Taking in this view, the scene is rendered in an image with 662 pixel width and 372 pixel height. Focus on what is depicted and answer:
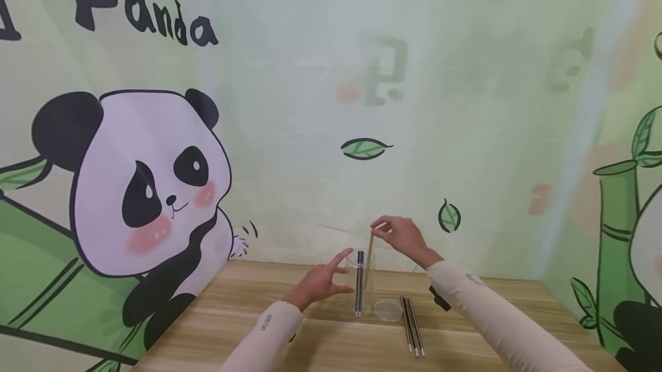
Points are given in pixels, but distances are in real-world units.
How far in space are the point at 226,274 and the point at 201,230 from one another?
0.20 meters

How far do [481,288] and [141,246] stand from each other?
58.8 cm

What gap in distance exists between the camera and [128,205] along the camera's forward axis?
1.501ft

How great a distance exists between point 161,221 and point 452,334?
2.311 ft

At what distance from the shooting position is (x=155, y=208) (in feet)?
1.72

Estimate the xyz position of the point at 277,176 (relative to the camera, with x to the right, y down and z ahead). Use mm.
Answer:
(-171, -31, 793)

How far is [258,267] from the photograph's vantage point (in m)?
0.89

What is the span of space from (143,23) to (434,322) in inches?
36.13

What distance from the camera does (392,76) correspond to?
67.6 cm

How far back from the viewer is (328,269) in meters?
0.62

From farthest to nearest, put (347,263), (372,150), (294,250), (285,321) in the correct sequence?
(294,250) > (372,150) > (347,263) > (285,321)

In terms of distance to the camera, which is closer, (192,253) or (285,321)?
(285,321)

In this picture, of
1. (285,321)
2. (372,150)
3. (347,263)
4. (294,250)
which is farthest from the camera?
(294,250)

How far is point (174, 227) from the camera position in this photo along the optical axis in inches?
24.22

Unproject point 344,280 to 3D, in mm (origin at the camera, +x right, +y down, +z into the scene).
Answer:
(24, 265, 674)

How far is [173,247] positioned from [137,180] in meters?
0.21

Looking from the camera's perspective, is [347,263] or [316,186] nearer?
[347,263]

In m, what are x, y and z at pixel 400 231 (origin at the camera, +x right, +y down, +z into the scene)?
(0.138, 0.109, 0.571)

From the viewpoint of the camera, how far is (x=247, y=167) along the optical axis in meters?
0.79

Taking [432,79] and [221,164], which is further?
[221,164]

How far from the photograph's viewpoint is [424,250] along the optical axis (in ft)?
1.71

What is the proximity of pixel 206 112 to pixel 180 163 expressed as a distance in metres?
0.18

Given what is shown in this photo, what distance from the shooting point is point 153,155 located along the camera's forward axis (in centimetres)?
55.3
